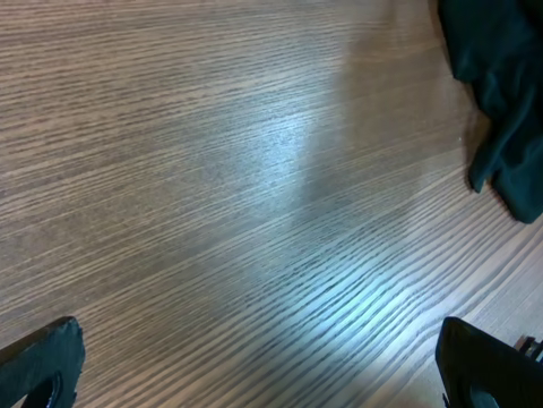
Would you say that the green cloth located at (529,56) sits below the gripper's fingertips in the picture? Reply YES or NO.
NO
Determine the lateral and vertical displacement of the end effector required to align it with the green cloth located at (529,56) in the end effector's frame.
right 0.281 meters / up 0.044 meters
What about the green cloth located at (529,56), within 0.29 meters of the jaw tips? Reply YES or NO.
NO
